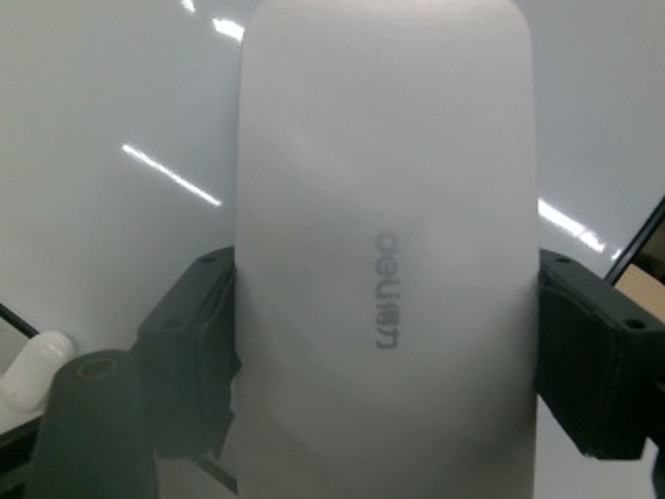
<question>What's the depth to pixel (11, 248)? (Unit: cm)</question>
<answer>12.4 centimeters</answer>
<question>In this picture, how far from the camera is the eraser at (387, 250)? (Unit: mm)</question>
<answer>87 millimeters</answer>
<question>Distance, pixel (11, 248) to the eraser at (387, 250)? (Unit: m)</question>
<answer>0.106 meters</answer>
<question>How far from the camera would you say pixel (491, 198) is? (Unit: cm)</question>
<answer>8.8 centimeters</answer>
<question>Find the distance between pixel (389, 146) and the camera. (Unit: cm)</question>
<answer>9.0 centimeters</answer>
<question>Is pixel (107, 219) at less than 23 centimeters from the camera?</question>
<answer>Yes</answer>
